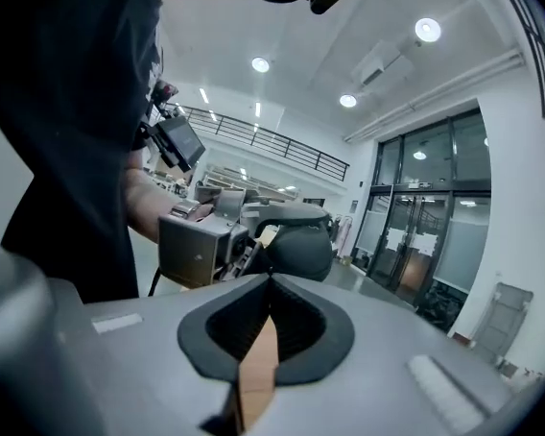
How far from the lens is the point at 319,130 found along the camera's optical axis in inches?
196.76

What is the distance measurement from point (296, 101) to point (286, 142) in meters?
1.737

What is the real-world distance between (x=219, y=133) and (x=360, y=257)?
20.757ft

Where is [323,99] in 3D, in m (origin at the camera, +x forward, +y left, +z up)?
(3.958, -1.821, 4.111)

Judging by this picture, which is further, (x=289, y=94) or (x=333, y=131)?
(x=333, y=131)

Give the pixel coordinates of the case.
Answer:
[300,250]

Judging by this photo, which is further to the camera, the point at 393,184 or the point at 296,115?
the point at 296,115

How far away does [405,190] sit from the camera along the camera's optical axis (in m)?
2.898

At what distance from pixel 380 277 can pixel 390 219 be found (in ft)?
5.060

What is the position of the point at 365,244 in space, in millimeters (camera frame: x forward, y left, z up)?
(4005, -2824, -851)

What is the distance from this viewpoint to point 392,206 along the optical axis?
10.820ft

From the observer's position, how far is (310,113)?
15.702 ft

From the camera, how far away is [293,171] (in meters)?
4.768

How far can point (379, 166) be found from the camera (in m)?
4.041

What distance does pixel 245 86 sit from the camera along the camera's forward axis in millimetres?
4154

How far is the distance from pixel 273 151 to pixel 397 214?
4.401 meters

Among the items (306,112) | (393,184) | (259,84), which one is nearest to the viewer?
(393,184)

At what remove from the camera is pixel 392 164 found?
3496 mm
